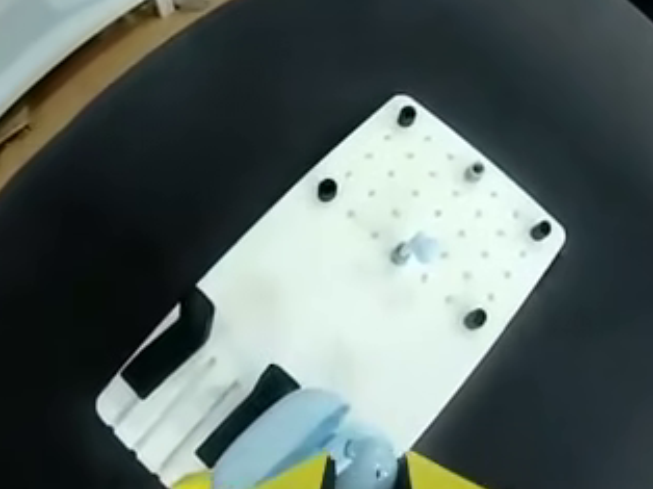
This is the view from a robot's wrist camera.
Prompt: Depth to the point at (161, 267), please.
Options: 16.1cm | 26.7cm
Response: 26.7cm

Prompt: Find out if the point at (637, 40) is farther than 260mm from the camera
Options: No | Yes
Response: Yes

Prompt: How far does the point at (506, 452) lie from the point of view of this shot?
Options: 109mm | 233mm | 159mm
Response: 233mm

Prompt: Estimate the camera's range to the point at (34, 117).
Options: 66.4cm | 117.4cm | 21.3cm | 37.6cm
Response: 117.4cm

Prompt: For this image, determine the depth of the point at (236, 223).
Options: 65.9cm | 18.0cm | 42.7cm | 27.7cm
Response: 27.7cm

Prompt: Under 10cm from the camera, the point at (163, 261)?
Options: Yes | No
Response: No

